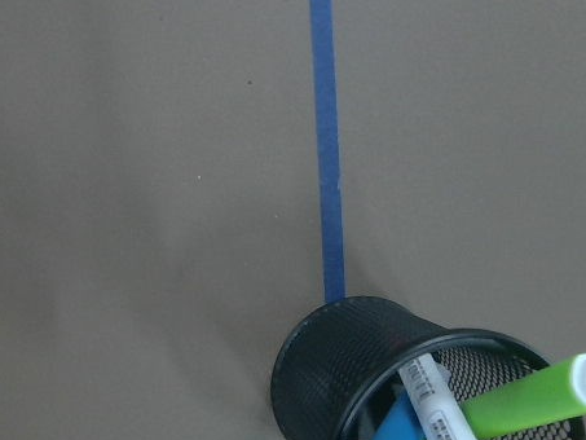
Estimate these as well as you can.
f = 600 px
(1) Could you estimate how far pixel column 22, row 320 is from the camera?
Solution: 24.4 centimeters
(2) I want to know how far pixel column 506, row 157 is from the camera.
Solution: 29.0 centimeters
(3) What's the distance from my viewpoint to pixel column 177, row 258?
Solution: 25.7 centimeters
(4) Checking: how far is pixel column 481, row 73 from my camera right now?
Solution: 28.7 centimeters
(5) Can you tell how far pixel column 346, row 218 is from the camera?
Solution: 27.3 centimeters
(6) Estimate, in the real 3D scene, the distance from pixel column 110, row 22 to pixel column 481, row 73.
Solution: 16.9 centimeters
(7) Give the depth of pixel column 110, row 22 relative to the camera.
Solution: 24.9 centimeters
(8) Work out how far pixel column 201, row 291 is from the camera's viewpoint.
Solution: 25.9 centimeters
